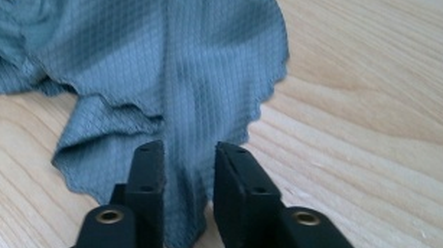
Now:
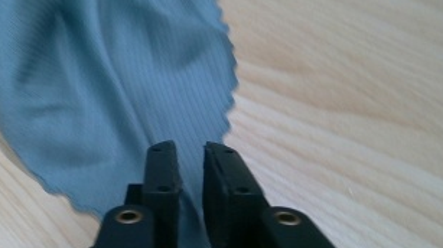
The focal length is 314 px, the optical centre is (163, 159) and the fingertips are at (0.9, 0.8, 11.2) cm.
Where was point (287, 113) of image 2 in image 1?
[344, 138]
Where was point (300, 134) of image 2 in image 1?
[360, 164]
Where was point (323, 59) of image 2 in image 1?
[381, 76]
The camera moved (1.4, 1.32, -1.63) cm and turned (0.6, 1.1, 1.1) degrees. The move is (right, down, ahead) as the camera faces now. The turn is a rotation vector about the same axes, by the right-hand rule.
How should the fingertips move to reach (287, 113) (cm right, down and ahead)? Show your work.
In image 1: (344, 138)
Lens distortion: small
Corrected for the turn = (344, 138) rotated by (-0.6, -1.1, -1.1) degrees = (336, 138)
Shift in x = 336 − 287 = 49 px
Pixels from centre = 336 − 163 = 173 px
Depth = (focal length × move right − pixels from centre × move ahead) ÷ shift = (314 × 1.4 − 173 × (-1.63)) ÷ 49 = (439.6 − (-281.99)) ÷ 49 = 721.59 ÷ 49 = 14.7 cm
Right of the camera = (x − centre x) × depth ÷ focal length = (287 − 163) × 14.7 ÷ 314 = 5.8 cm
Down from the camera = (y − centre y) × depth ÷ focal length = (113 − 159) × 14.7 ÷ 314 = -2.2 cm
From the fingertips = (right, down, depth) − fingertips = (5.8, -2.2, 14.7) − (0.9, 0.8, 11.2) = (4.9, -3.0, 3.5) cm
Would closing now pinch that exact spot? no
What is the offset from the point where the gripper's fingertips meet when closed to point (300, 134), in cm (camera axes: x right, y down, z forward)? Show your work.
In image 1: (360, 164)
Lens distortion: small
Corrected for the turn = (360, 164) rotated by (-0.6, -1.1, -1.1) degrees = (352, 164)
Shift in x = 352 − 300 = 52 px
Pixels from centre = 352 − 163 = 189 px
Depth = (focal length × move right − pixels from centre × move ahead) ÷ shift = (314 × 1.4 − 189 × (-1.63)) ÷ 52 = (439.6 − (-308.07)) ÷ 52 = 747.67 ÷ 52 = 14.4 cm
Right of the camera = (x − centre x) × depth ÷ focal length = (300 − 163) × 14.4 ÷ 314 = 6.3 cm
Down from the camera = (y − centre y) × depth ÷ focal length = (134 − 159) × 14.4 ÷ 314 = -1.1 cm
From the fingertips = (right, down, depth) − fingertips = (6.3, -1.1, 14.4) − (0.9, 0.8, 11.2) = (5.4, -1.9, 3.2) cm
Would closing now pinch that exact spot? no
